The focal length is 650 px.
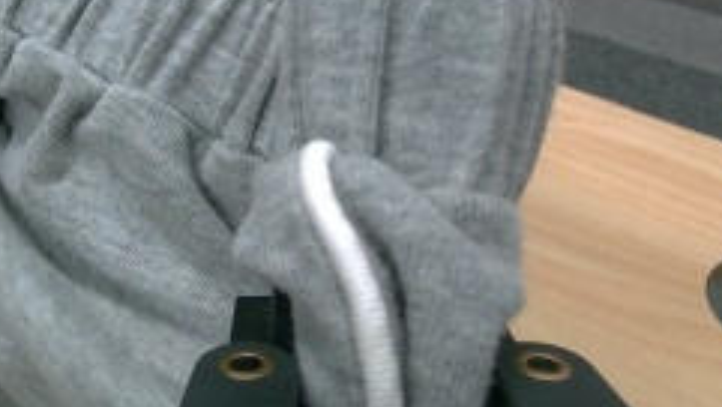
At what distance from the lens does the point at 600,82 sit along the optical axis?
1.31m

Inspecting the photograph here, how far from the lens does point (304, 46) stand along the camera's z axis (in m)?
0.09

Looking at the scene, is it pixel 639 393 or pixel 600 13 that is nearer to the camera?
pixel 639 393

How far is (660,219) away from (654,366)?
7.6 centimetres

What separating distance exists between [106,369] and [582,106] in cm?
30.8

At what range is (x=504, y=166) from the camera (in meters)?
0.08

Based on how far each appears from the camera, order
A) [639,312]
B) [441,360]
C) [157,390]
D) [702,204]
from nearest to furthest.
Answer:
[441,360]
[157,390]
[639,312]
[702,204]

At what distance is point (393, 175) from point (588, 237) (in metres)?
0.24

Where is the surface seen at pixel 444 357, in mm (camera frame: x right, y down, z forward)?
(9, 17, 71)

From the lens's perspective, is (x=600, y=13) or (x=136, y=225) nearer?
(x=136, y=225)

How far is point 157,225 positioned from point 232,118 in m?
0.02

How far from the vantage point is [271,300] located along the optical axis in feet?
0.28

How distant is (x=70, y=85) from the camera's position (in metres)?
0.10

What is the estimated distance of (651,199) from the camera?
31.1 centimetres

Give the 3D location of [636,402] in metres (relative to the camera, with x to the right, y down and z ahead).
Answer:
(0.100, 0.073, 0.245)

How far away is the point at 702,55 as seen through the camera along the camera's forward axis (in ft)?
4.45

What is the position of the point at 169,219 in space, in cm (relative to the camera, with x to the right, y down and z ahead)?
(-3.2, 0.3, 10.5)

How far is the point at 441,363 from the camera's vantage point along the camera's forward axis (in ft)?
0.23

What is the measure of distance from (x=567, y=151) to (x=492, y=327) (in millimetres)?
278

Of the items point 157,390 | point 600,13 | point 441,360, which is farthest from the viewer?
point 600,13

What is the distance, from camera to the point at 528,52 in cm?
8.3

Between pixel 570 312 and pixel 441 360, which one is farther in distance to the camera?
pixel 570 312
